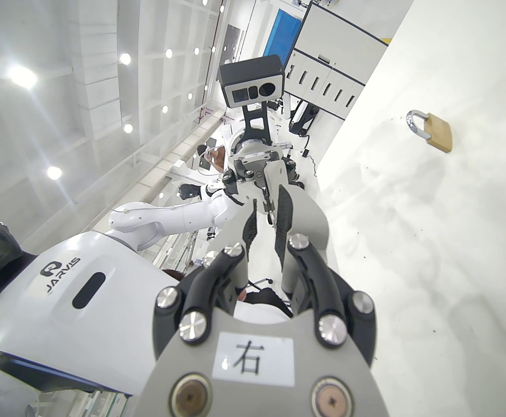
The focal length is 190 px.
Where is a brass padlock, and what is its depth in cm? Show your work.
Location: (433, 130)
Endpoints: (406, 115), (452, 141)
Span in the image = √((452 − 406)² + (141 − 115)²) = 53 px
Actual span ≈ 6.5 cm
Depth = focal length × actual span ÷ span in the image = 190 × 6.5 ÷ 53 = 23.3 cm
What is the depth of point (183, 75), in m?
5.05
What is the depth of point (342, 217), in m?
0.40
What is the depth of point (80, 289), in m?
0.31
